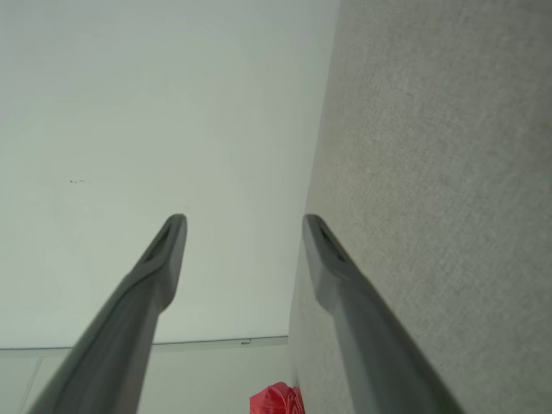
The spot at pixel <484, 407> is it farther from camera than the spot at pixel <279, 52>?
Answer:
Nope.
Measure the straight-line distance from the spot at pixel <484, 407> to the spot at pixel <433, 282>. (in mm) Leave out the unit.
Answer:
65
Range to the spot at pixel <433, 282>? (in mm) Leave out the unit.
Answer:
179
